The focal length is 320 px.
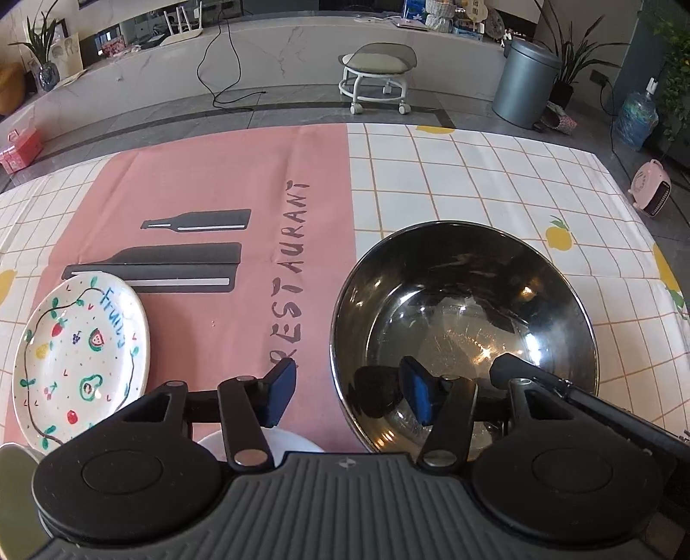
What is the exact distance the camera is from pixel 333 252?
0.228 metres

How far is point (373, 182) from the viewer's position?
0.273 meters

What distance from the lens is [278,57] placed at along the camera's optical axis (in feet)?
3.645

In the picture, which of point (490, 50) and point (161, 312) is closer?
point (161, 312)

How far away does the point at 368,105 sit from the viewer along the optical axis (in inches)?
44.69

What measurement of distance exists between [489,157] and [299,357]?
0.292 metres

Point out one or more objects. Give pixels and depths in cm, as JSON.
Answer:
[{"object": "grey bin", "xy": [526, 82], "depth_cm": 100.6}, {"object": "steel bowl", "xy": [466, 302], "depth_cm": 16.8}, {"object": "wheeled stool", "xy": [380, 73], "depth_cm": 100.2}, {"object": "pink placemat", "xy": [216, 181], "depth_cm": 26.7}, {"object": "small white dish", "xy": [298, 444], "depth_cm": 15.0}]

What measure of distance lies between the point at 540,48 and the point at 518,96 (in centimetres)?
27.7

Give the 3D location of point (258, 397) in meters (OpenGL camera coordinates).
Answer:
(-0.029, -0.036, -0.099)

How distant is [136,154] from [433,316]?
36.5cm

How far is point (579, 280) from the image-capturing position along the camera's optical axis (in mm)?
230

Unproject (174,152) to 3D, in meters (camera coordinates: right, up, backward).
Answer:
(-0.188, 0.150, -0.296)

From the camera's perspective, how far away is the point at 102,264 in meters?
0.214

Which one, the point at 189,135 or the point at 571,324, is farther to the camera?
the point at 189,135

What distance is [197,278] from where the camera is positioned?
0.211 meters

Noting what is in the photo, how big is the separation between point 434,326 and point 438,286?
2.1 centimetres

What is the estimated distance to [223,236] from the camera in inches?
9.17

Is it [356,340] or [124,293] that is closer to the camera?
[356,340]
